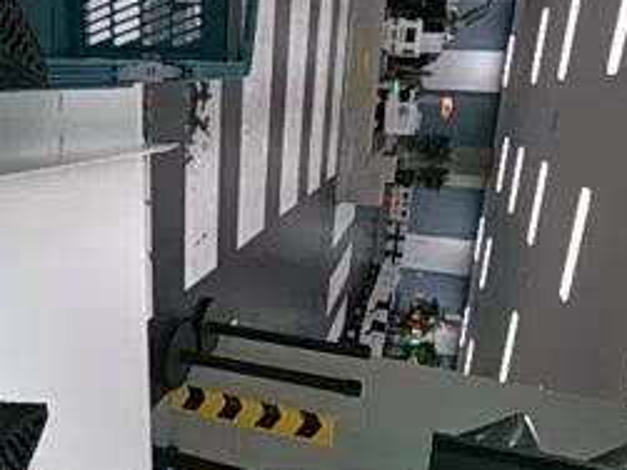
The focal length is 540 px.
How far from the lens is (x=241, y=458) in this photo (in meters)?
2.568

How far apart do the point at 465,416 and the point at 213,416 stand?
1.195m

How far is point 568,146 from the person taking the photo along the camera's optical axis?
23.412 ft

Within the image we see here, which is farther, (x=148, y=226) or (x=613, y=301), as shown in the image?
(x=613, y=301)

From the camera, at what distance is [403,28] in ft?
28.133

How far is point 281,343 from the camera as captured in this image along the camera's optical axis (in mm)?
2812

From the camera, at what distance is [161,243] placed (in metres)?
2.281

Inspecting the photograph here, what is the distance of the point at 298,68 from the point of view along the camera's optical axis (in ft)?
13.761

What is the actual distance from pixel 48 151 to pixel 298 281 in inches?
189.26

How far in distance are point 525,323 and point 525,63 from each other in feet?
18.625

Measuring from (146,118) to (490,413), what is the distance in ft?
6.829

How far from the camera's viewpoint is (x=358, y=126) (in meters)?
6.952

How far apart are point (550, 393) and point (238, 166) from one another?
2.062m

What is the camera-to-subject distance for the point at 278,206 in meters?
4.105

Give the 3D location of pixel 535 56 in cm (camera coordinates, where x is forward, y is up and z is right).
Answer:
(1006.1, 314.3, 385.5)

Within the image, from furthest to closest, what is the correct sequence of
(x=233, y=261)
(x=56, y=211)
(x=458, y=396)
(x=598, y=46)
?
(x=598, y=46)
(x=233, y=261)
(x=458, y=396)
(x=56, y=211)

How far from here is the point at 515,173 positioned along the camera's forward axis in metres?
10.480

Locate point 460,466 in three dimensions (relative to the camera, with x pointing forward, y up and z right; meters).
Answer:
(1.621, -0.676, 0.423)

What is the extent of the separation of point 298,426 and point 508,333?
23.472 ft

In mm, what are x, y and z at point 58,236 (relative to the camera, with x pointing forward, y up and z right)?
(455, -1, -225)

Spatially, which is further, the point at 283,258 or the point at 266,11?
the point at 283,258

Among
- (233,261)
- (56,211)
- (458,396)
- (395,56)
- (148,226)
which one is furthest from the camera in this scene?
(395,56)

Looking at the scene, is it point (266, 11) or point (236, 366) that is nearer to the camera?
point (236, 366)
